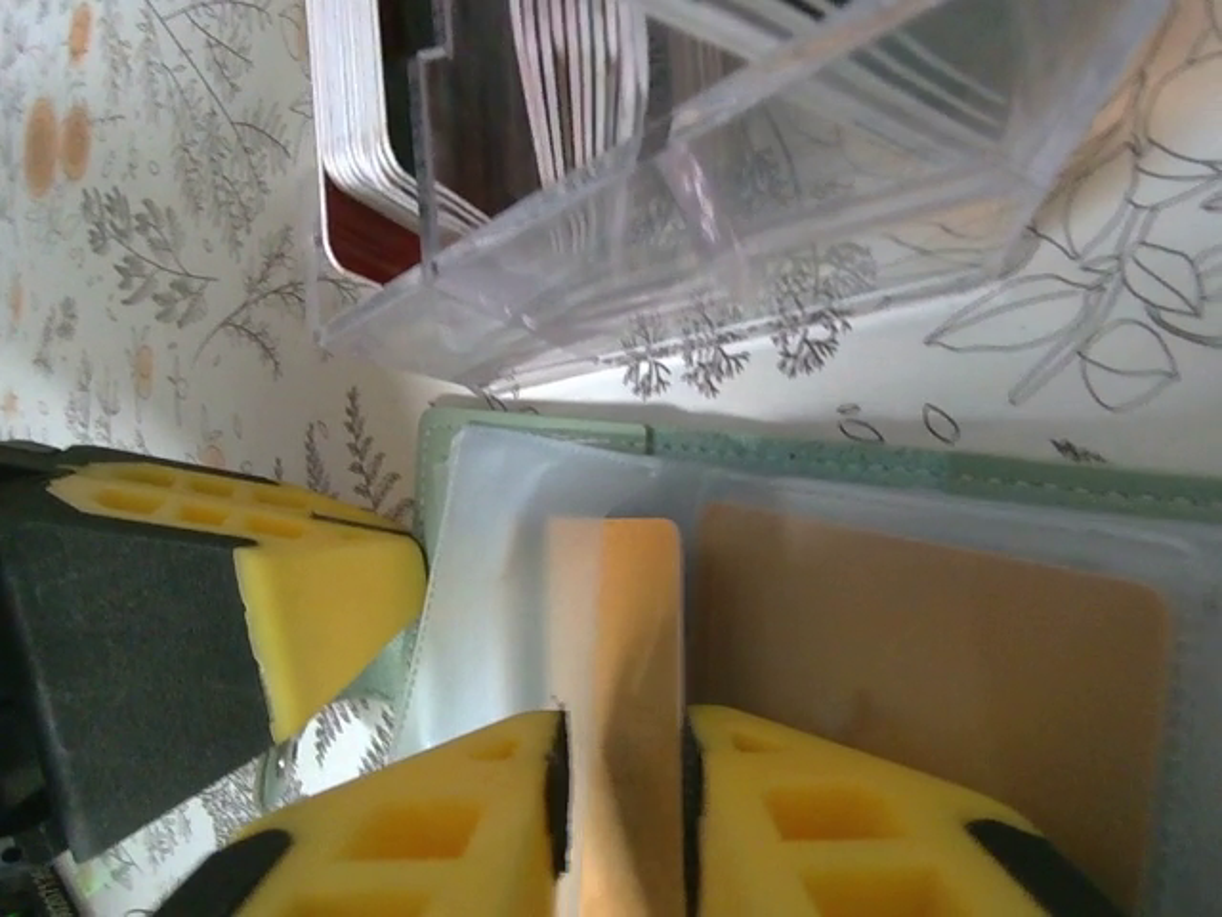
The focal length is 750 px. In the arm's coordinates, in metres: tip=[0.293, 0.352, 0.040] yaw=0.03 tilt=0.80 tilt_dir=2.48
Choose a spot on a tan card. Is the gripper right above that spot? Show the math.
Tan card: at (611, 612)
Spot straight below the gripper: (626, 742)
Offset right in the picture ~ 0.000 m
Offset up in the picture ~ 0.016 m
Picture right, in the arm's axes = (cos(yaw), sin(yaw)) = (cos(0.03), sin(0.03)) = (1.000, 0.030)
Picture up, in the arm's axes = (-sin(yaw), cos(yaw)) = (-0.030, 1.000)
Move = offset right * picture right + offset up * picture up = 0.000 * (1.000, 0.030) + 0.016 * (-0.030, 1.000) = (0.000, 0.016) m
Goal = tip + move = (0.293, 0.352) + (0.000, 0.016) = (0.293, 0.368) m
Distance to move = sqrt(0.000**2 + 0.016**2) = 0.016 m
Lined up (within 0.02 m)? 0.016 < 0.02, so yes
